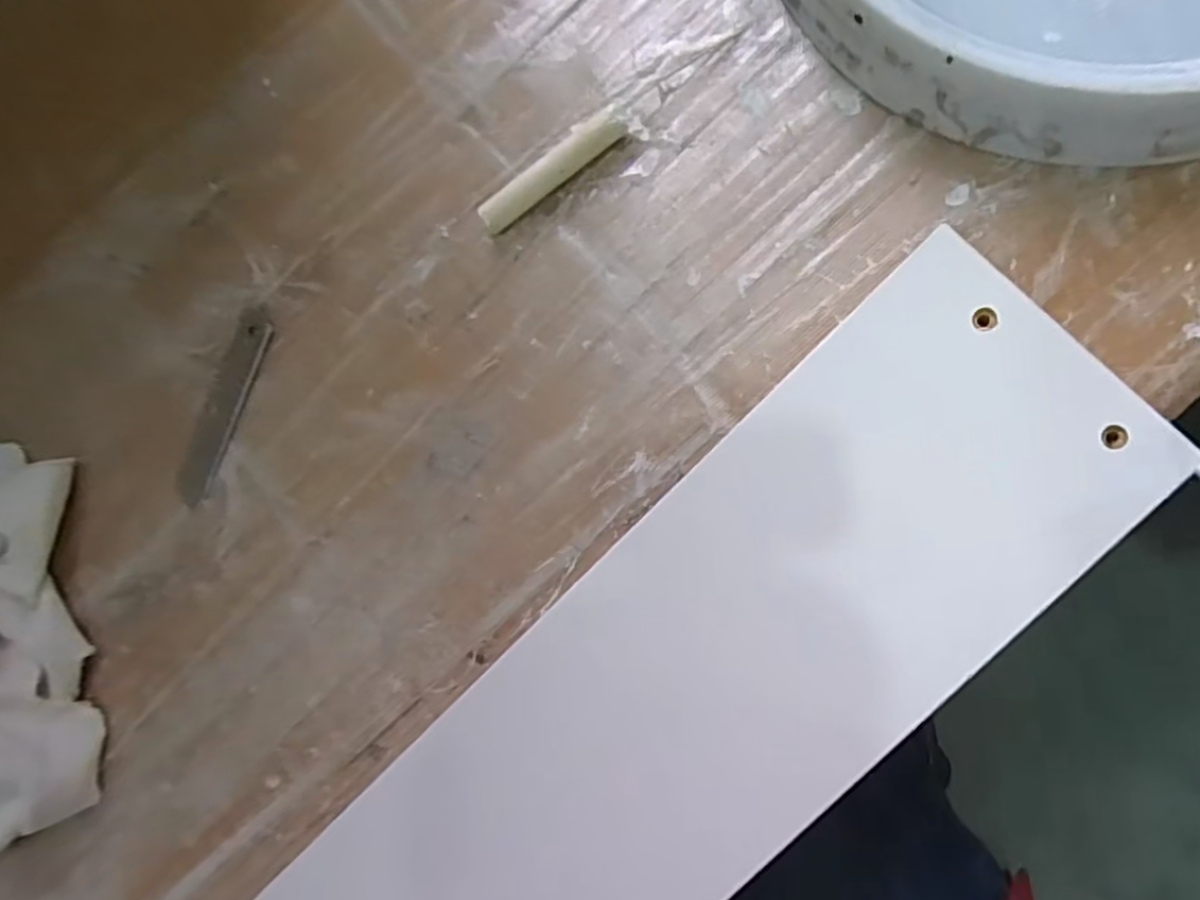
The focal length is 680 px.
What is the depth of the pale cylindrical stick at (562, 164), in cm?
29.9
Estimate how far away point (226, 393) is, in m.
0.323
